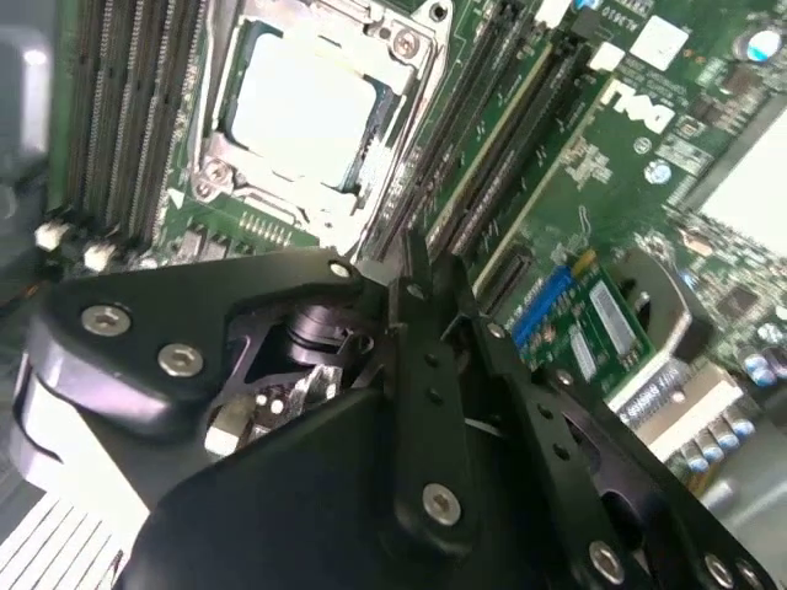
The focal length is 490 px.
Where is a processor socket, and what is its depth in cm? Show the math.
Pixel: (328, 80)
Endpoints: (222, 72), (414, 132)
Size in pixels = √((414 − 222)² + (132 − 72)²) = 201 px
Physical size ≈ 6.9 cm
Depth = focal length × physical size / size in pixels = 490 × 6.9 / 201 = 16.8 cm
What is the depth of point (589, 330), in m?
0.158
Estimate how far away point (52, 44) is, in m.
0.171
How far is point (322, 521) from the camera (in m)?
0.061
